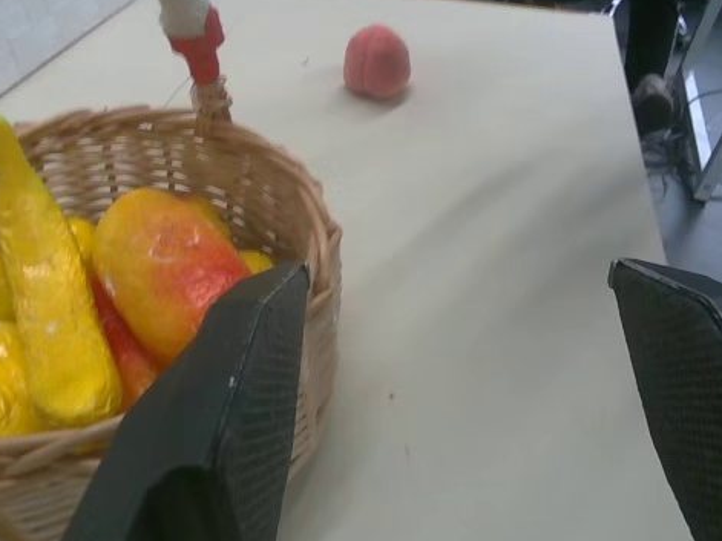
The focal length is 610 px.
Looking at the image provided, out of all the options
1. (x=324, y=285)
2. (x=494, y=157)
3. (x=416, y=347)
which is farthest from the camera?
(x=494, y=157)

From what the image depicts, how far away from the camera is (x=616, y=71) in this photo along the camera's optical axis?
1.901ft

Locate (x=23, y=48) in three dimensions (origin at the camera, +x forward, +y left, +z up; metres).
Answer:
(0.536, 0.298, 0.197)

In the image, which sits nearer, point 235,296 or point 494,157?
point 235,296

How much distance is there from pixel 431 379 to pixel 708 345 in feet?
0.821

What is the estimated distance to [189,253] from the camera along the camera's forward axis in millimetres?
260

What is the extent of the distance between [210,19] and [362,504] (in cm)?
22.3

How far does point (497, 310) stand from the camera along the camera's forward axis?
354 mm

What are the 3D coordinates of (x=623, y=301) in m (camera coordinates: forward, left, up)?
(0.102, -0.045, -0.005)

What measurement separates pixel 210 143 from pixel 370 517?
0.197 metres

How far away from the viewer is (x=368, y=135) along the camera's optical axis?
488 millimetres

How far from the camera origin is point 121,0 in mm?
637

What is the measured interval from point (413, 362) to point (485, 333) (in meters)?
0.047

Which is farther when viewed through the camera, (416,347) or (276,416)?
(416,347)

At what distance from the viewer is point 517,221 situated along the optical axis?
41.2 centimetres

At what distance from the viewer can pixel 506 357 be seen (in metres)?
0.329

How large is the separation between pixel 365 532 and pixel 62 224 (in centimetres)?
19.5

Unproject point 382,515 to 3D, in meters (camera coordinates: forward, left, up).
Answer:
(0.266, -0.009, -0.106)

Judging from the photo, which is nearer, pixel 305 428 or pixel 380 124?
pixel 305 428

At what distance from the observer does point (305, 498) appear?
0.274m

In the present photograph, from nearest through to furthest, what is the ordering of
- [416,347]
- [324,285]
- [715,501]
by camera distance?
[715,501], [324,285], [416,347]

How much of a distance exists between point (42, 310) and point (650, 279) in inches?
9.60

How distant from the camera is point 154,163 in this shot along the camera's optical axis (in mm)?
333
